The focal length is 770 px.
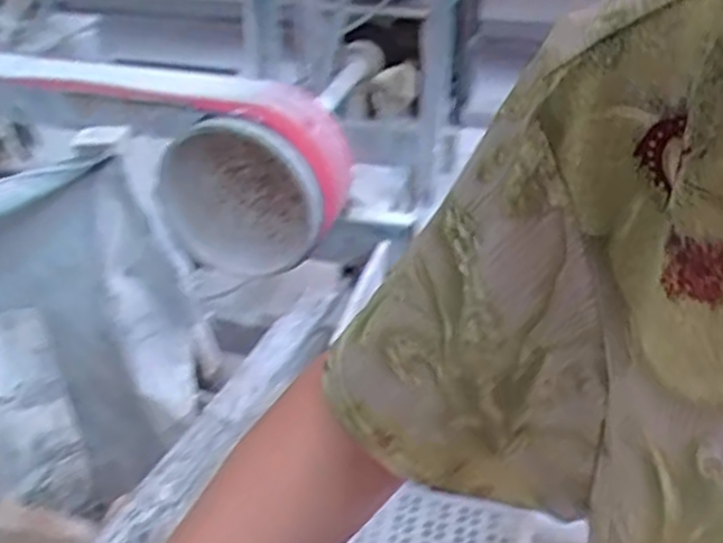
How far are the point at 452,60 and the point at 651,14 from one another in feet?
4.963

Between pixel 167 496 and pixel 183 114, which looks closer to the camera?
pixel 167 496

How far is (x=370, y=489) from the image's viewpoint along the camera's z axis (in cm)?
36.8

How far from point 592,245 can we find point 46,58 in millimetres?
1360

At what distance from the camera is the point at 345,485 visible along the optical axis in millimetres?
358

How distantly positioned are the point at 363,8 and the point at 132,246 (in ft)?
2.808

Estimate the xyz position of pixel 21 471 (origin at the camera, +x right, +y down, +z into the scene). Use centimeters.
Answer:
(-55.9, 33.0, 123.8)

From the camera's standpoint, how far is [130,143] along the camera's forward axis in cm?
111.0

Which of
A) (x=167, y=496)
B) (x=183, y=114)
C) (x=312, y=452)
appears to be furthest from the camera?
(x=183, y=114)

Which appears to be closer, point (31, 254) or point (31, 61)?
point (31, 254)

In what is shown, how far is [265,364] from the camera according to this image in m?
1.247

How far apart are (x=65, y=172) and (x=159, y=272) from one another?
204mm

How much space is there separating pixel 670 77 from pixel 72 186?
1011 millimetres

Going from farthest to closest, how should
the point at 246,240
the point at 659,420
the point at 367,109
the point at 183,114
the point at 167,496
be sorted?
the point at 367,109, the point at 246,240, the point at 183,114, the point at 167,496, the point at 659,420

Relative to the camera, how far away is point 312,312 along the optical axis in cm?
133.1

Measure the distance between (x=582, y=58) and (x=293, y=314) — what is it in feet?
3.711

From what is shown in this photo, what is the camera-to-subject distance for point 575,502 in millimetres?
282

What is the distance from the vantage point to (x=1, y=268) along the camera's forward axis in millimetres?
1140

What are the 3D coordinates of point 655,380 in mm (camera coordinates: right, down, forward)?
(69, 26, 187)

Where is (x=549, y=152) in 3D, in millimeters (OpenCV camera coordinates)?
(51, -32, 213)

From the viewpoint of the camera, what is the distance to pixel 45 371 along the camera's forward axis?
48.92 inches

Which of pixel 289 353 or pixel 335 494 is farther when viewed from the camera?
pixel 289 353

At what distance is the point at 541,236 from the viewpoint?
0.226 metres
